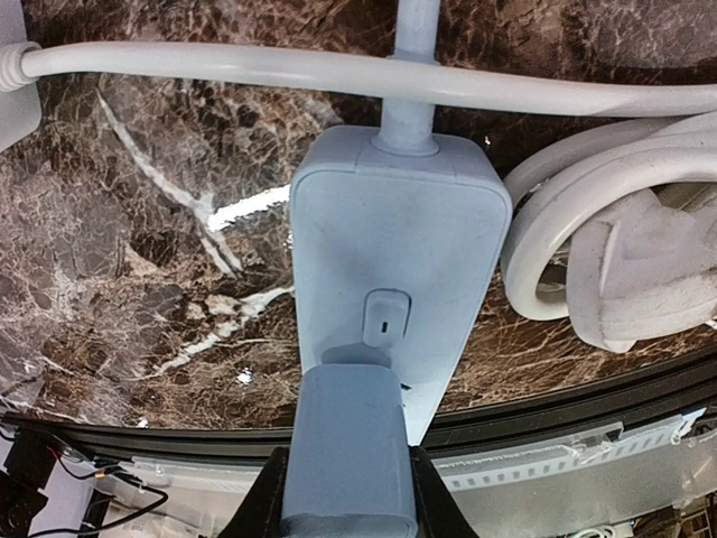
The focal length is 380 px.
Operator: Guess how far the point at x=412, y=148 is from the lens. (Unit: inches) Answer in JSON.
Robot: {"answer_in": 2.8}
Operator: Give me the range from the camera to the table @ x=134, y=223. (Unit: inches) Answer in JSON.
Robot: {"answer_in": 4.5}
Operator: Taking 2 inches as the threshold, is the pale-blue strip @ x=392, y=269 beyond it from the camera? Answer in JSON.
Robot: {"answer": true}
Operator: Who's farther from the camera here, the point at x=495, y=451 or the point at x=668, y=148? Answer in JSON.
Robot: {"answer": "point at x=495, y=451"}
